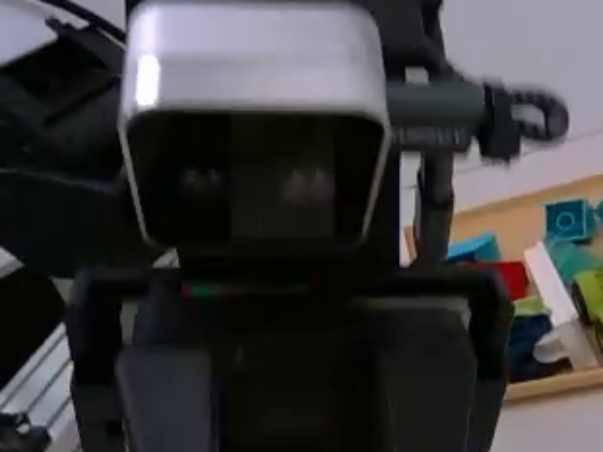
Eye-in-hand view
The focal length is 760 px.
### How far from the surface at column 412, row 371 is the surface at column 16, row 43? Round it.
approximately 19 cm

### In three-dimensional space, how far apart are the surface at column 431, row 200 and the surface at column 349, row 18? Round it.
approximately 9 cm

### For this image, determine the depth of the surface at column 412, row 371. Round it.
approximately 15 cm

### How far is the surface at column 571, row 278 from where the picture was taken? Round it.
approximately 51 cm

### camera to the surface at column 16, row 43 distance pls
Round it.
approximately 26 cm

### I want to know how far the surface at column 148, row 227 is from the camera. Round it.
approximately 15 cm

